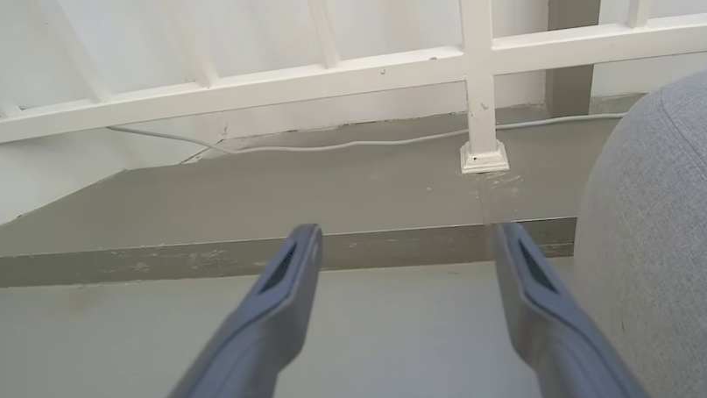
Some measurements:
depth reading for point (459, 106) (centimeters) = 82.9
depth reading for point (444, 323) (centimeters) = 53.5
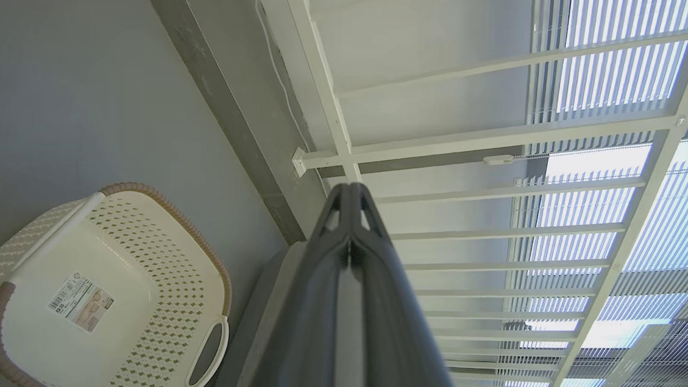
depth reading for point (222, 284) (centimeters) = 48.8
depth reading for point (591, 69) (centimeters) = 74.3
